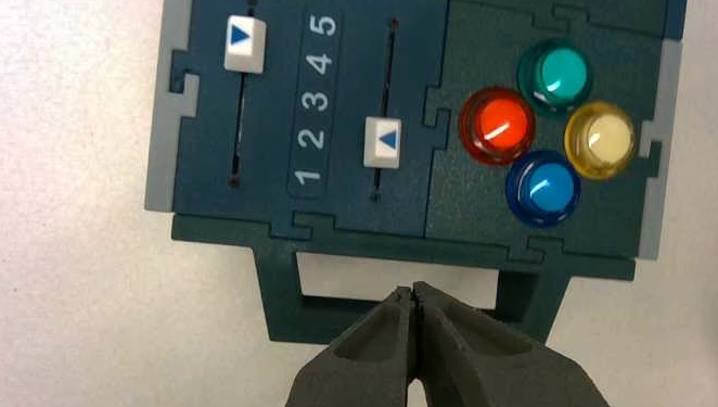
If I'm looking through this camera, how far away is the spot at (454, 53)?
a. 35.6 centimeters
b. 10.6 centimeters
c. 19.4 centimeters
c
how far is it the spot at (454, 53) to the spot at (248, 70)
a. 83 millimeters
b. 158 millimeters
a
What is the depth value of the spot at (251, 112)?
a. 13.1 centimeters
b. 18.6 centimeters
b
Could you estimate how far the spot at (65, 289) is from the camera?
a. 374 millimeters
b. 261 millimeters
b
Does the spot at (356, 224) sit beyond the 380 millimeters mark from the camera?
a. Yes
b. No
b
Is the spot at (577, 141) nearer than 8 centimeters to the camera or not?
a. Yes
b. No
b
